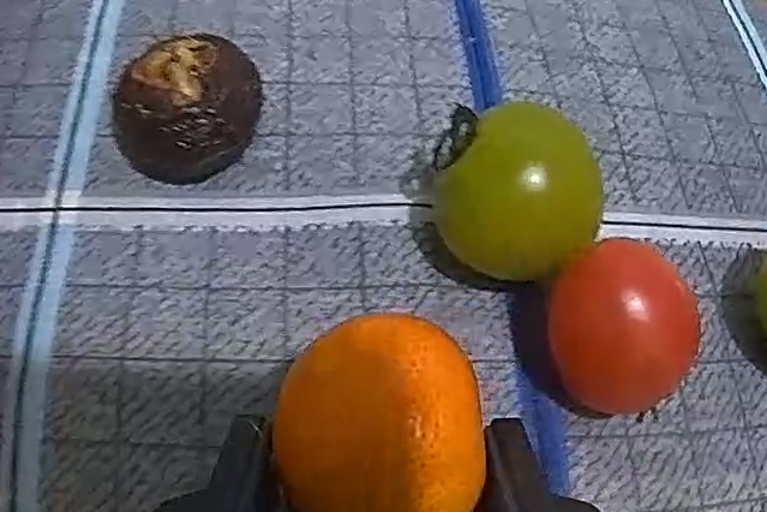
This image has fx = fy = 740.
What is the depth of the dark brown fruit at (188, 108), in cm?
16.7
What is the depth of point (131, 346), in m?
0.144
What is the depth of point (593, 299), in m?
0.132
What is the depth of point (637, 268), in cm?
13.2
